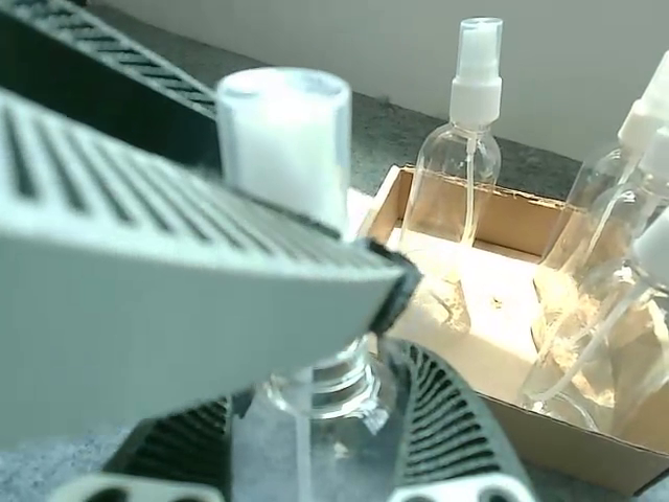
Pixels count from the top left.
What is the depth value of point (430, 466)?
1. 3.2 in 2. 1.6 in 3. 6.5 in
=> 1
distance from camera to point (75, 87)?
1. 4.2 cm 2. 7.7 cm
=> 2
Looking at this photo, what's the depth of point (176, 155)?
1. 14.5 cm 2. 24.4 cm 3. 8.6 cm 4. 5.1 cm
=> 3
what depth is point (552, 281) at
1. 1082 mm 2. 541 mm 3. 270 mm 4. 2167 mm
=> 3
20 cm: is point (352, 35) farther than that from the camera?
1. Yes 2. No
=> 1
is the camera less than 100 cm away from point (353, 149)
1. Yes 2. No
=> 1
